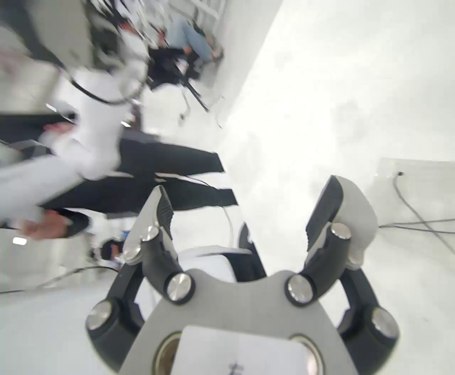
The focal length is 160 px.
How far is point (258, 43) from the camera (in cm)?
142.9
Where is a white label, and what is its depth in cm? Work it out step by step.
Pixel: (206, 351)
Edge pixels: (177, 350), (305, 350)
Size in pixels = 305 − 177 = 128 px
Real size ≈ 3.6 cm
Distance from the camera = focal length × real size / size in pixels = 160 × 3.6 / 128 = 4.5 cm
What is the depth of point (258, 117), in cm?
40.5
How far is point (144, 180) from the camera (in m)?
0.710
